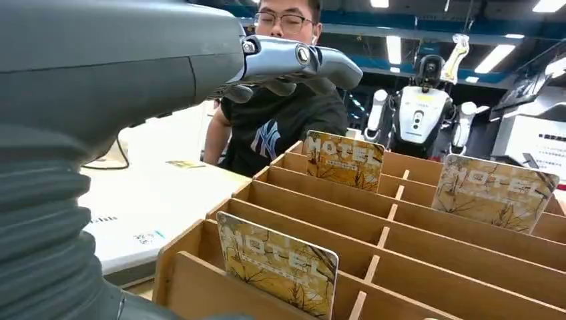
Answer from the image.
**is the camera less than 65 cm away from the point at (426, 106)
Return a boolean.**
false

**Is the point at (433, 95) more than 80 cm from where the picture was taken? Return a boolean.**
true

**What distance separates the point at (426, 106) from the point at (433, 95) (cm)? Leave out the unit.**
8

